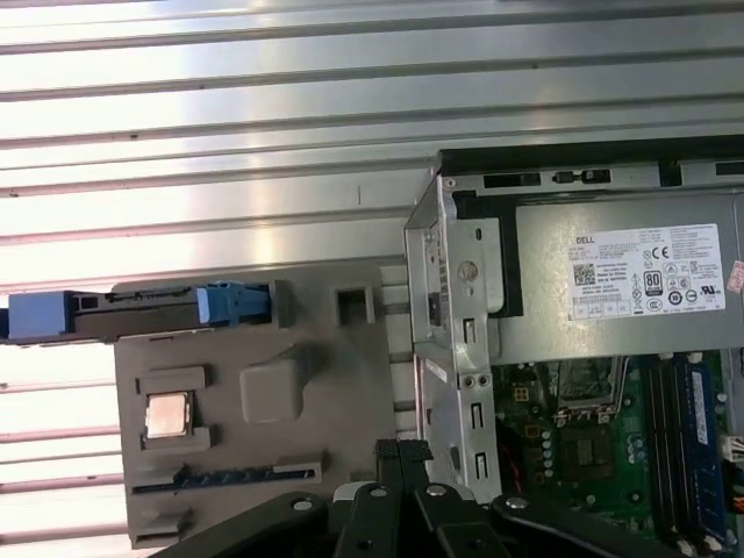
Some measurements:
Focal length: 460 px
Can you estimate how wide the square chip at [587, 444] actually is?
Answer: Somewhere near 40 millimeters.
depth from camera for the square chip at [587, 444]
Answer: Maybe 359 millimeters.
